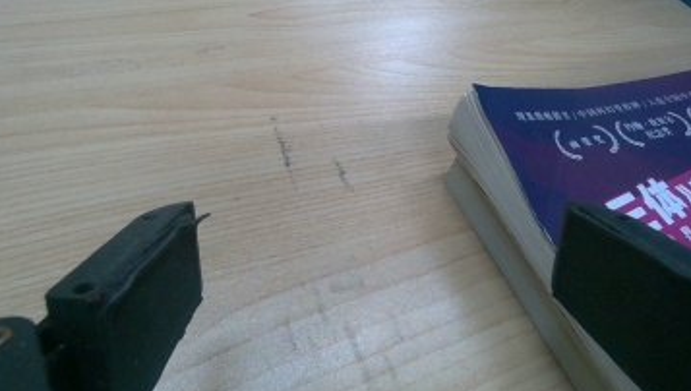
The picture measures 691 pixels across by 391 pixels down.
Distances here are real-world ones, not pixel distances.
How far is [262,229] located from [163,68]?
0.101 m

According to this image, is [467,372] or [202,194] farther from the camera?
[202,194]

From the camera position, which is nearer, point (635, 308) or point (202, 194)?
point (635, 308)

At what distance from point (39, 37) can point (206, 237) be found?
14.1cm

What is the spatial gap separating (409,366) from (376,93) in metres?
0.130

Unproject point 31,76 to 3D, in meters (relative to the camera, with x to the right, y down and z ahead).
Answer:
(-0.141, -0.053, 0.183)

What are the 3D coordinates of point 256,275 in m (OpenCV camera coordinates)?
(-0.031, 0.028, 0.146)

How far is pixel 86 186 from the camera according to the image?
15.6 cm

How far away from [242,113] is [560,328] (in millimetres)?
151

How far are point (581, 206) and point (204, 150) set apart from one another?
139 millimetres

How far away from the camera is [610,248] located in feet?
0.266

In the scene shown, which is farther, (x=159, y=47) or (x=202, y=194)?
(x=159, y=47)

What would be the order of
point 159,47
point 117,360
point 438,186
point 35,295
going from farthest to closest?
point 159,47 > point 438,186 > point 35,295 > point 117,360

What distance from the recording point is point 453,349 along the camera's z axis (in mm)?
143

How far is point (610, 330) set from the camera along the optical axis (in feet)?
0.269

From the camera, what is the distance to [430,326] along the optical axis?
14.6cm

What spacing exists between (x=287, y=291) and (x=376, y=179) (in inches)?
2.46

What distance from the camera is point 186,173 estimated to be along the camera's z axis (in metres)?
0.166

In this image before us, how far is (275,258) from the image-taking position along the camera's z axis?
15.1cm

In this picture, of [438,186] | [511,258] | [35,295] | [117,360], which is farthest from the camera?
[438,186]

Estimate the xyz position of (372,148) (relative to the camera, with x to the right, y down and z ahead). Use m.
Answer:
(0.012, -0.021, 0.189)

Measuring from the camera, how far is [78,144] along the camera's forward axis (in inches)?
6.53

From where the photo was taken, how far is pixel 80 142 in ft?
0.546
